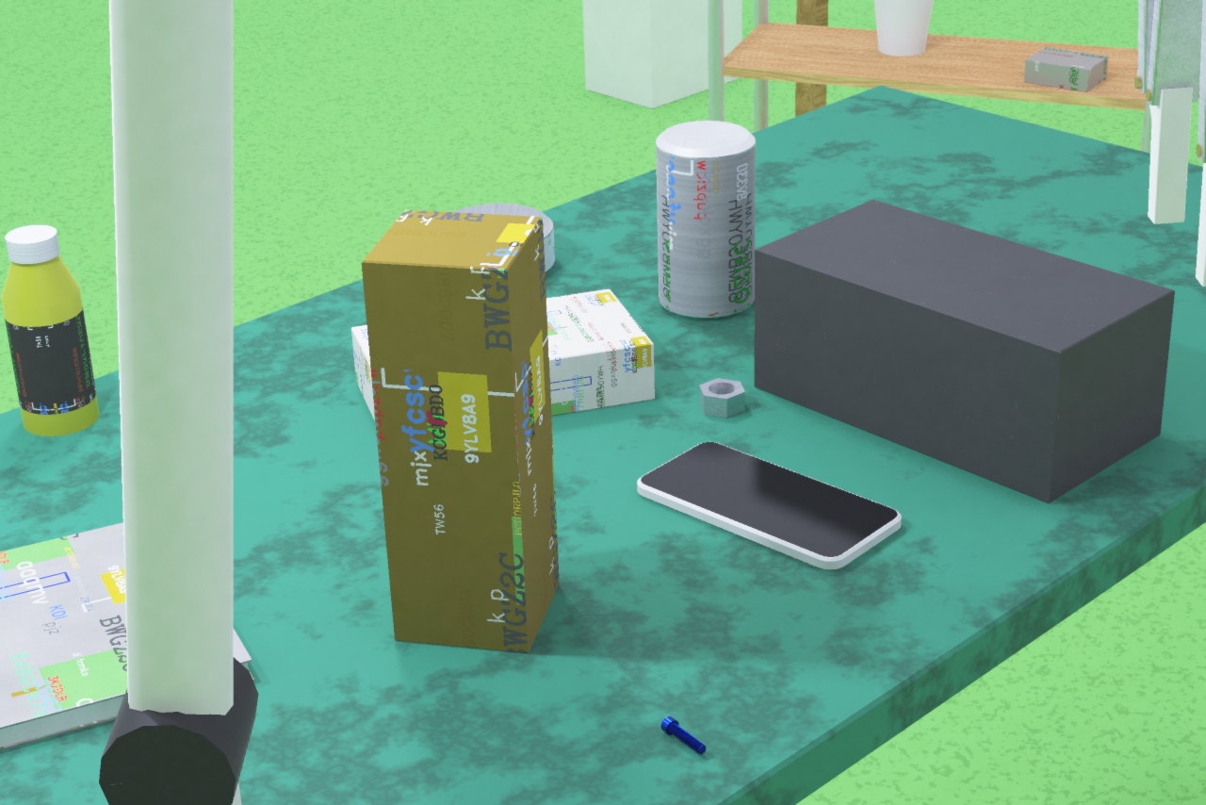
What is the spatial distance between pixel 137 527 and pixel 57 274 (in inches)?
20.78

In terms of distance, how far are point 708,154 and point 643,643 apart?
0.41m

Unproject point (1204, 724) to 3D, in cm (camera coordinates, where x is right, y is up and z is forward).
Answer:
(66.8, -35.7, 228.6)

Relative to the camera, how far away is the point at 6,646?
3.390 feet

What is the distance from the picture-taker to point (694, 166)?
1.34 meters

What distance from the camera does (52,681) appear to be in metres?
1.00

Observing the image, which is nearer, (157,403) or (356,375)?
(157,403)

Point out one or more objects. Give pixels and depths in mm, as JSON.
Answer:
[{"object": "can", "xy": [706, 220], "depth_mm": 1358}, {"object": "bolt", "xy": [675, 730], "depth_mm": 964}]

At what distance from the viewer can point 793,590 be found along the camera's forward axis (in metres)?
1.08

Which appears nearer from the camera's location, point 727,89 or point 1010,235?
point 1010,235

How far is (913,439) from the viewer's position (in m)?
1.22

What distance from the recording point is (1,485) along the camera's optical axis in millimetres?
1213

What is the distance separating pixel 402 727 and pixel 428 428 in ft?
0.47

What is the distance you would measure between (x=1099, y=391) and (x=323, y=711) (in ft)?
1.54

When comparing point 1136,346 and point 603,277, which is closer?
point 1136,346

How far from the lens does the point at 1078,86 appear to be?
2.61 m

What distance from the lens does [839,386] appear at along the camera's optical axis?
1245 millimetres

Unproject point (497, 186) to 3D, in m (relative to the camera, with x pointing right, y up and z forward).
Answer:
(-0.198, 0.408, 3.886)
